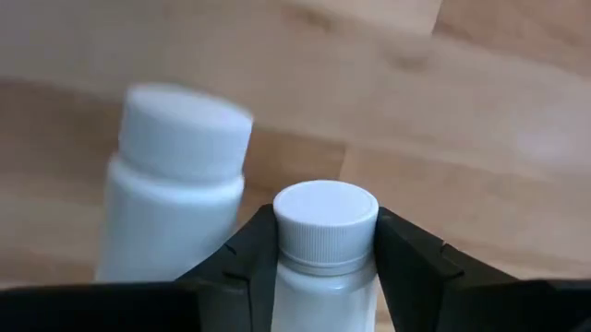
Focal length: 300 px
The spot at pixel 29,208 vs the spot at pixel 282,312: how much deeper into the scene is the first, in meters? Digits only.
=> 0.025
How far off is the spot at pixel 428,144 from whoever took this picture, in meters? Digits only.
=> 0.118
Relative to the camera, is the spot at pixel 366,73 nearer than the spot at pixel 185,206?
=> no
Tell me how far into the scene the spot at pixel 86,125 sits, measured from the camera. (Unit: meters) Digits only.
=> 0.107
Say the depth of the spot at pixel 78,24. (Unit: meters) Digits only.
=> 0.095
What's the 3D distance the spot at pixel 428,144 to the spot at pixel 366,73, in meters? Digits only.
=> 0.038
If you stretched a string from the spot at pixel 185,206 straight to the spot at pixel 78,24, how long would it be, in meters? Digits only.
=> 0.071
